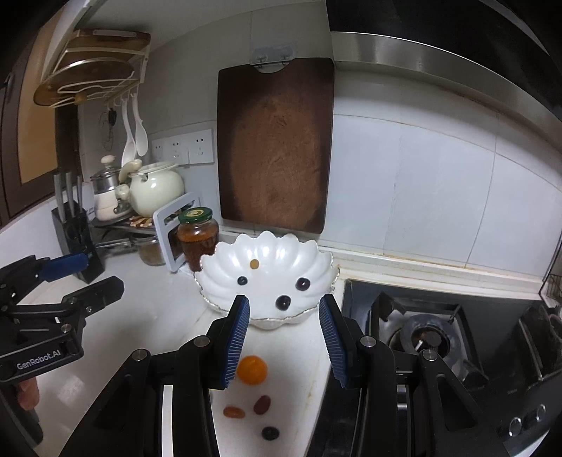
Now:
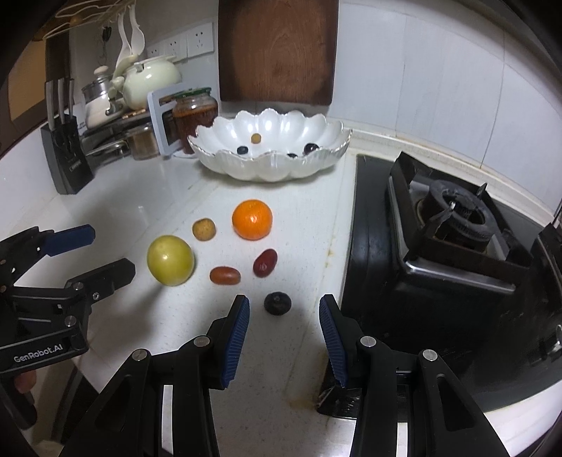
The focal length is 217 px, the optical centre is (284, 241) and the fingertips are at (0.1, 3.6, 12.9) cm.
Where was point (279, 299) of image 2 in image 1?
[271, 433]
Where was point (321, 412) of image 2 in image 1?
out of view
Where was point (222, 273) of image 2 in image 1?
[231, 412]
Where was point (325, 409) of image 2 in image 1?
out of view
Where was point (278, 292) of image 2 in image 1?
[271, 427]
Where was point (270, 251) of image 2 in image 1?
[265, 397]
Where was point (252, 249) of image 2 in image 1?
[252, 391]
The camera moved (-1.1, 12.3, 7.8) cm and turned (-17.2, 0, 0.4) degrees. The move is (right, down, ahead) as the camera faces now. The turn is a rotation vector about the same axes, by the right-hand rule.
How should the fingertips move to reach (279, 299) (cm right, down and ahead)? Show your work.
In image 1: (271, 433)
Lens distortion: too large to triangulate
Estimated depth ≈ 17.6 cm
Right of the camera = (x - centre x) × depth / focal length = (279 - 284) × 17.6 / 217 = -0.4 cm
Down from the camera = (y - centre y) × depth / focal length = (299 - 241) × 17.6 / 217 = 4.7 cm
From the fingertips = (right, down, depth) - fingertips = (-0.4, 4.7, 17.6) - (0.1, 3.6, 12.9) = (-0.5, 1.1, 4.7) cm
Between the fingers? no
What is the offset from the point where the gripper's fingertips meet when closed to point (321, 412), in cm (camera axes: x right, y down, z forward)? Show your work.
In image 1: out of view, so can't triangulate
Estimated depth ≈ 11.4 cm
Right of the camera ≈ 2.6 cm
Down from the camera ≈ 11.8 cm
From the fingertips = (right, down, depth) - fingertips = (2.6, 11.8, 11.4) - (0.1, 3.6, 12.9) = (2.5, 8.2, -1.5) cm
Between the fingers? no
